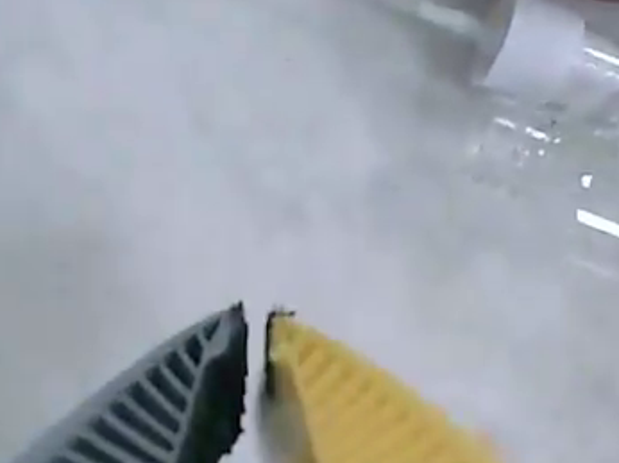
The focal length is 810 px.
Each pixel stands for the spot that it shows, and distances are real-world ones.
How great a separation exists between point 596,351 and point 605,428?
16 mm

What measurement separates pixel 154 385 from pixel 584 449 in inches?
4.45

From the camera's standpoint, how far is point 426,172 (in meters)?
0.183

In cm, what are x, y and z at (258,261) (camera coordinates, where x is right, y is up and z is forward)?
(-1.1, -0.7, 17.8)

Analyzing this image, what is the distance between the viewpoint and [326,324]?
0.178 m

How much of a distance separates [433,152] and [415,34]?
0.028 metres

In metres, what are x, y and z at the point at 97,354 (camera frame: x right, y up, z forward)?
(-0.044, -0.026, 0.172)

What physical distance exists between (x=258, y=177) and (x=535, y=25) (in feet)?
0.234

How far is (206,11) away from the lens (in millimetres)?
181

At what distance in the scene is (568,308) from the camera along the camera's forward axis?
0.183 m

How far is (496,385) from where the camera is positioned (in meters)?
0.180

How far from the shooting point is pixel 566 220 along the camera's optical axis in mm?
185

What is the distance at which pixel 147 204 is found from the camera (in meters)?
0.176

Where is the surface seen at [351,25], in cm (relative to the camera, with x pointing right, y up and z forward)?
(1.0, 4.8, 18.5)

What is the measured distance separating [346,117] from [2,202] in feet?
0.253

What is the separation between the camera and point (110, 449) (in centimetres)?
9.3

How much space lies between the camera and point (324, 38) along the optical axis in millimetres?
184
